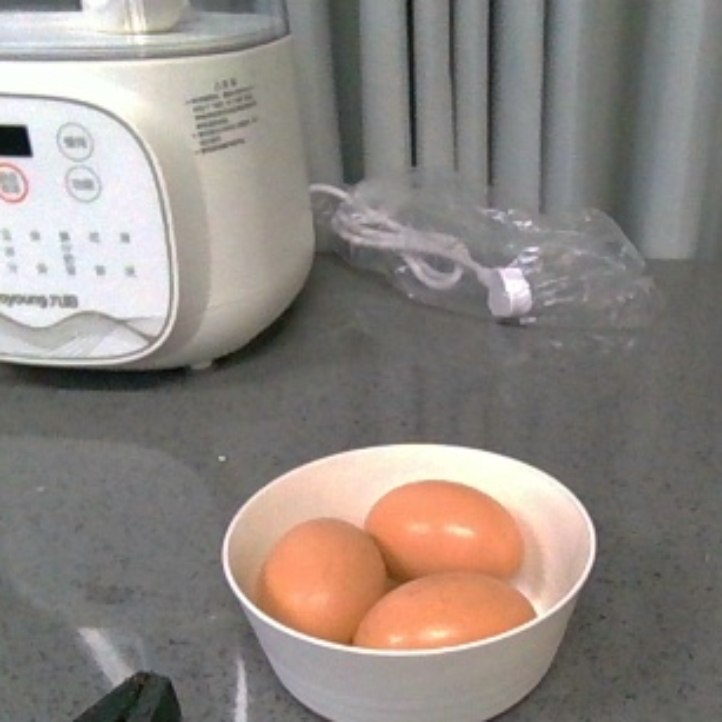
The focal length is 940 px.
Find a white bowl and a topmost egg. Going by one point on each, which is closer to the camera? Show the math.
White bowl: at (372, 690), depth ≈ 26.5 cm
Topmost egg: at (433, 525), depth ≈ 32.2 cm
Comparison: 26.5 < 32.2
Closer: white bowl
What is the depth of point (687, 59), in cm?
65.8
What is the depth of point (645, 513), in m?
0.40
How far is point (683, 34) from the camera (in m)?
0.65
